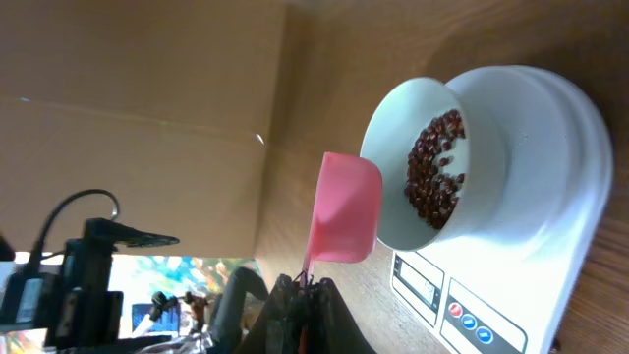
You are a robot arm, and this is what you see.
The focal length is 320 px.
1. Need the farther of the spot at (x=362, y=77) and the spot at (x=132, y=104) from the camera.
[1] the spot at (x=362, y=77)
[2] the spot at (x=132, y=104)
[2]
